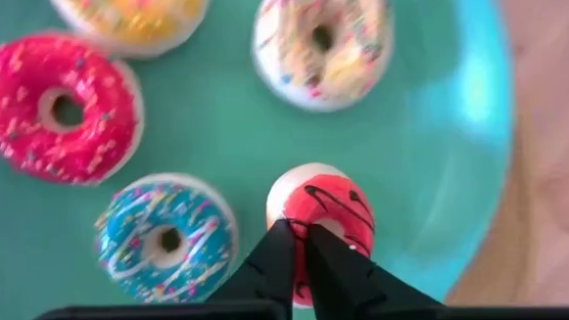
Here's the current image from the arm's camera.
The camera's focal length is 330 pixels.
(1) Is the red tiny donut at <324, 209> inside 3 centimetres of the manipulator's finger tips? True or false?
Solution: True
